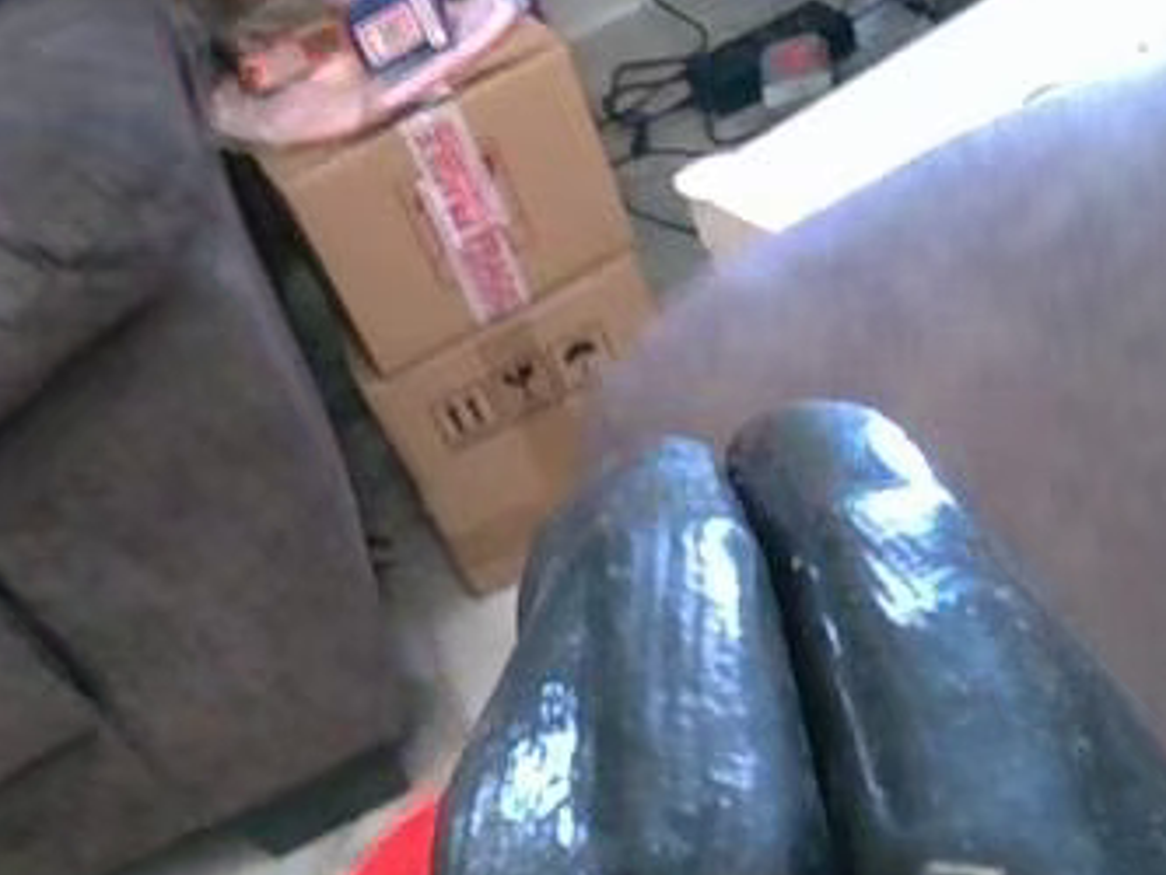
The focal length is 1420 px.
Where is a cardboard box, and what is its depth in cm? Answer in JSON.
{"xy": [467, 208], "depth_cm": 103.0}
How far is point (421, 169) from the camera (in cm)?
100.3
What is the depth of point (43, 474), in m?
0.834
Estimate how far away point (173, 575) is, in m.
0.891
